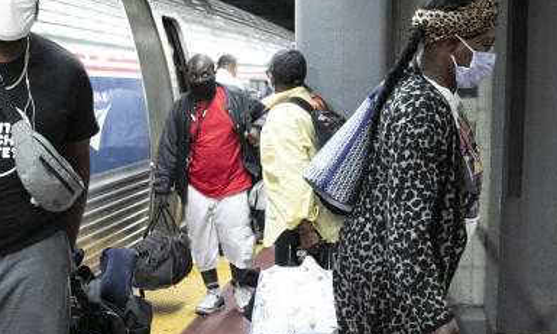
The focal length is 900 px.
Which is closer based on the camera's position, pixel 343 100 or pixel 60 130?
pixel 60 130

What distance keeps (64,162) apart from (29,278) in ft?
1.32

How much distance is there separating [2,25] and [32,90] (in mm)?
232

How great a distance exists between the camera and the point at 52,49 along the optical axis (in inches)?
120

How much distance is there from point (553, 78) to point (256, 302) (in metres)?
2.63

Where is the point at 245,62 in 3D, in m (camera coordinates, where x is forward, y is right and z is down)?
(12.41, -0.47, -1.40)

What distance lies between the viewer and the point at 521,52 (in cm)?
556

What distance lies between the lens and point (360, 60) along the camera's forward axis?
508 centimetres

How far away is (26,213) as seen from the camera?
9.43ft

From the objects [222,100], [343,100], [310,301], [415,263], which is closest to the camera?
[415,263]

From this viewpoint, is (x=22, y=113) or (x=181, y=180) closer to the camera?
(x=22, y=113)

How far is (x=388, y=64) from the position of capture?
208 inches

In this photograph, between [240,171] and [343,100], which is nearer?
[343,100]

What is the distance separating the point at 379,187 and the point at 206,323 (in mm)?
3405

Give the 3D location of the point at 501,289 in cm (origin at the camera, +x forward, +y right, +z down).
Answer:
(572, 139, 78)

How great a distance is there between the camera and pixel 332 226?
13.7ft

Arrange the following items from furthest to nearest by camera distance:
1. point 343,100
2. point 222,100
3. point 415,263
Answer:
point 222,100, point 343,100, point 415,263

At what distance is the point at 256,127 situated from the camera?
6.13 m

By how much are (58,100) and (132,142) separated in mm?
4661

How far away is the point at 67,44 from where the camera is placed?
6352 millimetres

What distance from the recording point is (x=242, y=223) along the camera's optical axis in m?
6.22

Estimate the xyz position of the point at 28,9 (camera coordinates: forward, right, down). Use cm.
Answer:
(285, -79, -50)

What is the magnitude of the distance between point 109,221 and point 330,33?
2.62 metres
